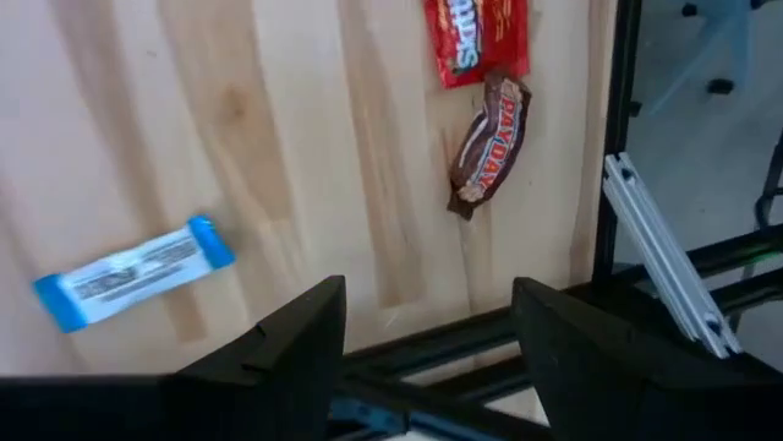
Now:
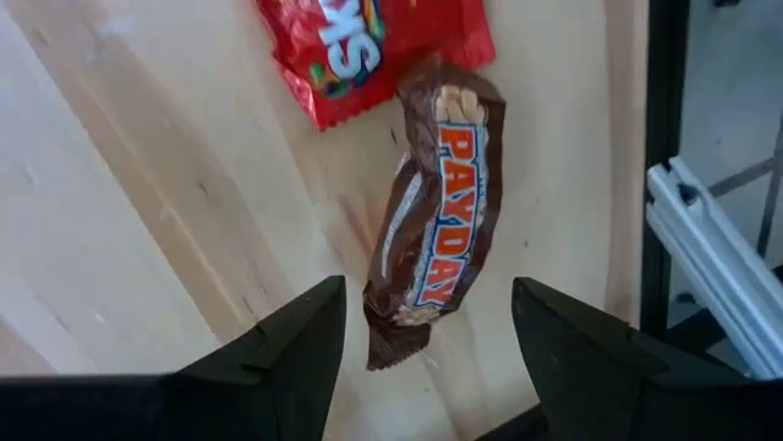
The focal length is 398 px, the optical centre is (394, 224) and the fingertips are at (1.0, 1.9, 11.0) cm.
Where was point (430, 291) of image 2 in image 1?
[483, 177]
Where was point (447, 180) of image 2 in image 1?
[501, 120]
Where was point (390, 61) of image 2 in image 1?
[482, 64]
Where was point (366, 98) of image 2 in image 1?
[468, 79]
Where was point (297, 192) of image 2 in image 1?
[423, 119]
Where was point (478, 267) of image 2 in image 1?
[507, 172]
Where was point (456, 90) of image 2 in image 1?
[510, 82]
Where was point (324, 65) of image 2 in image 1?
[454, 59]
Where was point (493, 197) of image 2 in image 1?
[520, 135]
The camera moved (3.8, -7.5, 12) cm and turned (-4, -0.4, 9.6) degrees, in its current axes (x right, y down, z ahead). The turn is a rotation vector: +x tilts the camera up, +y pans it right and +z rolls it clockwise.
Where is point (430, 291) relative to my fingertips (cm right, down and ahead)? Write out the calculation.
Match in image 1: (483, 177)
Lens distortion: small
Without the rotation = (483, 177) rotated by (4, 0.4, -9.6) degrees = (475, 134)
Shift in y = 134 - 291 = -157 px
Pixels from centre = 134 - 224 = -90 px
Depth = (focal length × move down - pixels from centre × move ahead) / shift = (398 × (-7.5) - (-90) × 12) / (-157) = (-2985 - (-1080)) / (-157) = -1905 / (-157) = 12.1 cm
Right of the camera = (x - centre x) × depth / focal length = (430 - 394) × 12.1 / 398 = 1.1 cm
Down from the camera = (y - centre y) × depth / focal length = (291 - 224) × 12.1 / 398 = 2.0 cm
Offset = (right, down, depth) - fingertips = (1.1, 2.0, 12.1) - (1.0, 1.9, 11.0) = (0.1, 0.1, 1.1) cm
Would closing now pinch that exact spot? maybe
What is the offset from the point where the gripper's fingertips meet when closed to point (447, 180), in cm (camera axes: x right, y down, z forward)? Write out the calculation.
Match in image 1: (501, 120)
Lens distortion: small
Without the rotation = (501, 120) rotated by (4, 0.4, -9.6) degrees = (485, 72)
Shift in y = 72 - 180 = -108 px
Pixels from centre = 72 - 224 = -152 px
Depth = (focal length × move down - pixels from centre × move ahead) / shift = (398 × (-7.5) - (-152) × 12) / (-108) = (-2985 - (-1824)) / (-108) = -1161 / (-108) = 10.8 cm
Right of the camera = (x - centre x) × depth / focal length = (447 - 394) × 10.8 / 398 = 1.4 cm
Down from the camera = (y - centre y) × depth / focal length = (180 - 224) × 10.8 / 398 = -1.2 cm
Offset = (right, down, depth) - fingertips = (1.4, -1.2, 10.8) - (1.0, 1.9, 11.0) = (0.4, -3.1, -0.2) cm
Would closing now pinch that exact spot? no
